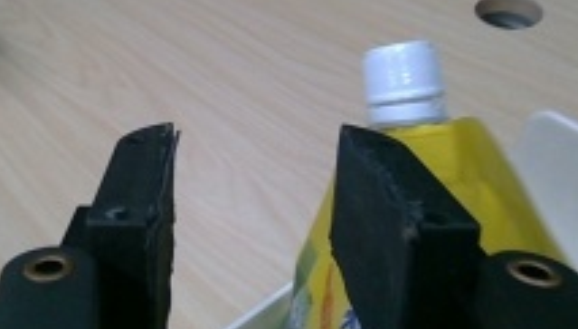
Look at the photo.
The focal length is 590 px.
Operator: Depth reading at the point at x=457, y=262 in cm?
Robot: Approximately 7.6 cm
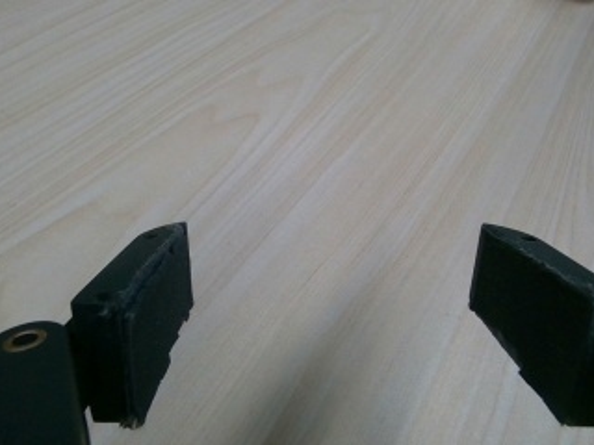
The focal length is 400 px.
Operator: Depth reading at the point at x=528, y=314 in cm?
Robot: Approximately 8.0 cm
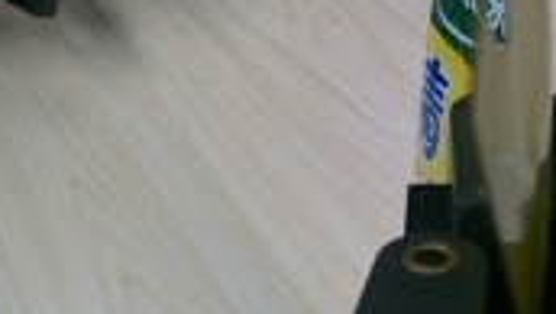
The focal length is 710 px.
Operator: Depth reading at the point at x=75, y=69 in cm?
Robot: Approximately 52.4 cm
